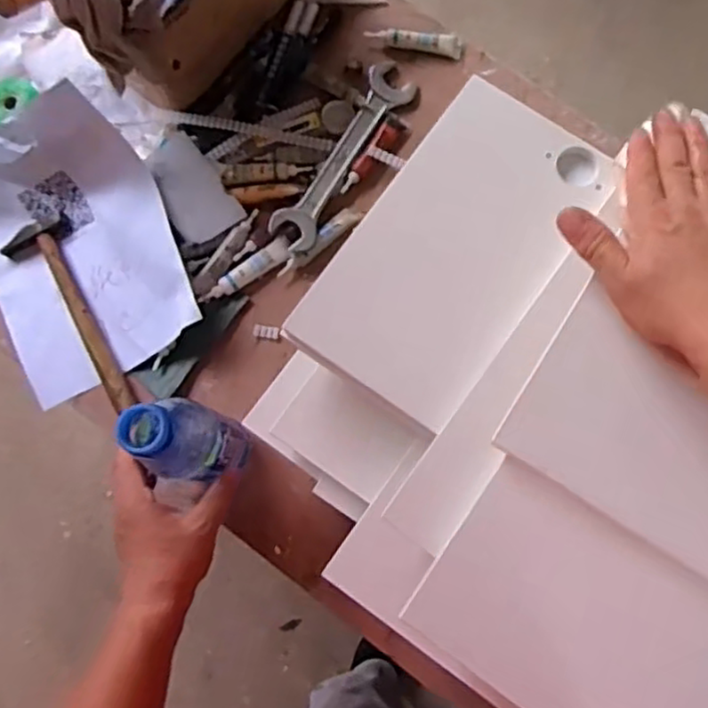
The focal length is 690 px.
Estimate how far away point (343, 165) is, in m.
0.748
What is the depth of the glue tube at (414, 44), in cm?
79.6
